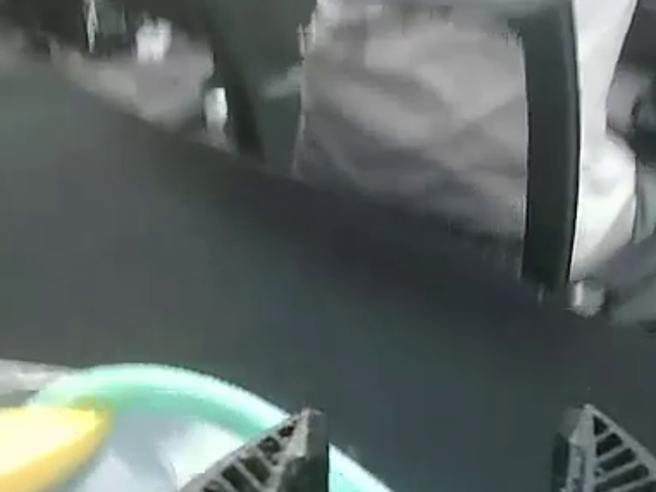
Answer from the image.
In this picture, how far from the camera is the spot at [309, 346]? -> The depth is 452 mm.
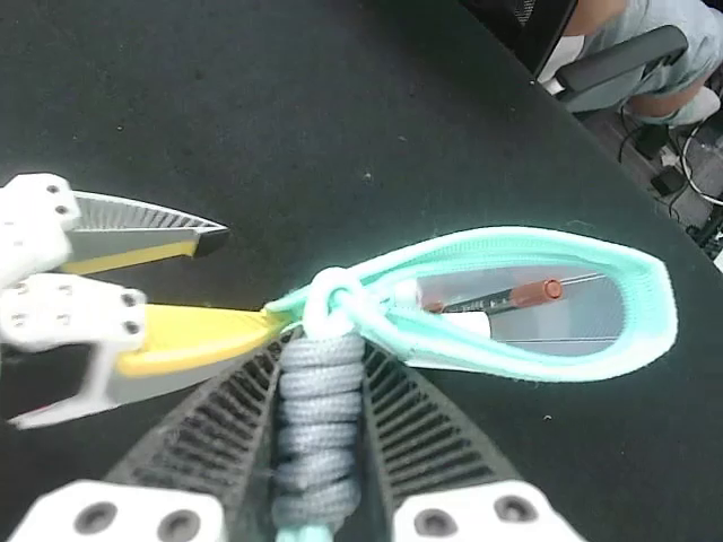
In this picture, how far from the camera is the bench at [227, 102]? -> The depth is 408 mm.
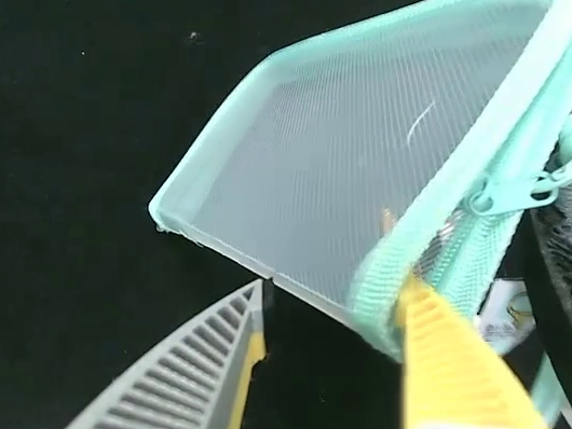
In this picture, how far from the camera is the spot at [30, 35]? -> The depth is 288 mm.
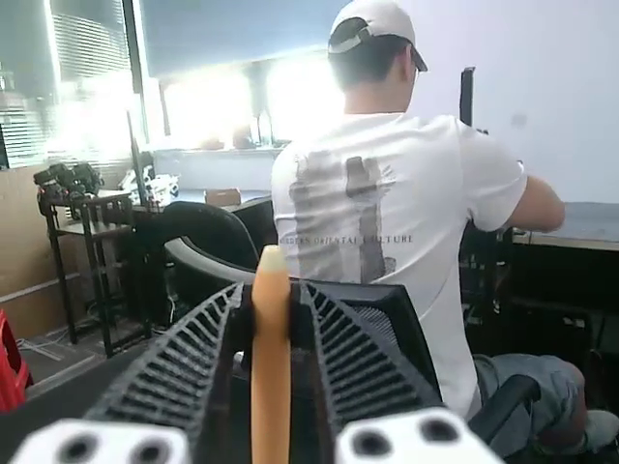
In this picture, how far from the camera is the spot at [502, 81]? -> The depth is 1691 mm.
